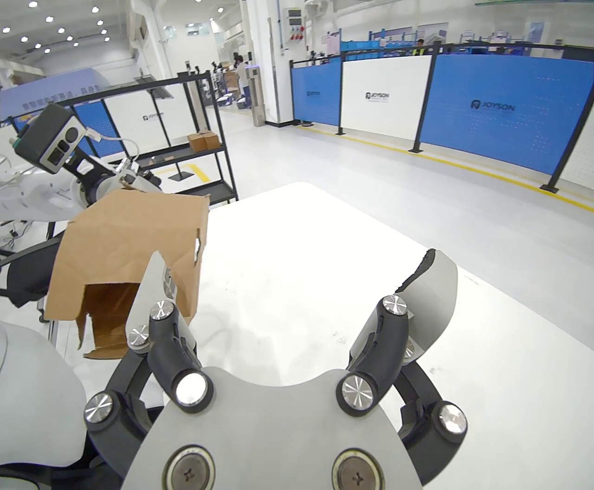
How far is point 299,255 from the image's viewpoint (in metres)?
0.54

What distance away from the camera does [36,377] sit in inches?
11.38

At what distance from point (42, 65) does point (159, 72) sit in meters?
2.14

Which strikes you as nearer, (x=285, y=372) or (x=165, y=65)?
(x=285, y=372)

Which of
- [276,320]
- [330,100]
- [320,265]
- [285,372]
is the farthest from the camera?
[330,100]

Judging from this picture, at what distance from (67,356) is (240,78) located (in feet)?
17.84

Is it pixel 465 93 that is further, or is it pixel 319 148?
pixel 319 148

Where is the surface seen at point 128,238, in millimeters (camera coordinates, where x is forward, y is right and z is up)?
(159, -107, 4)

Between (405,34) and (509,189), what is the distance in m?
3.18

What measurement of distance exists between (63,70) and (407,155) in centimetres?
624.4

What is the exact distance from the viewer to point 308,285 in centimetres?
46.7

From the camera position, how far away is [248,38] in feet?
14.17

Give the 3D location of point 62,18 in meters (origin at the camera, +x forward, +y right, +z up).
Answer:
(3.569, -3.956, 4.206)

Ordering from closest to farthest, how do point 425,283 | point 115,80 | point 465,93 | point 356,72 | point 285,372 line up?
point 425,283
point 285,372
point 465,93
point 356,72
point 115,80

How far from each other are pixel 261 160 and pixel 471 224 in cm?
246.1

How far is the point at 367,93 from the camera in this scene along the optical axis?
301.4 centimetres

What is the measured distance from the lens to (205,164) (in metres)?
3.12

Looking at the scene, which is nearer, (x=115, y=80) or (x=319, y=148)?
(x=319, y=148)

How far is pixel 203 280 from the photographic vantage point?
51.5cm

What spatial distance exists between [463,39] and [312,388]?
464.2cm

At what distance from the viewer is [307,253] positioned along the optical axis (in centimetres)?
54.2

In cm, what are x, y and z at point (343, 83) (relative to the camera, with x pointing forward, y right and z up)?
(325.3, 96.6, 245.4)

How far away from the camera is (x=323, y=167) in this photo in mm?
2653
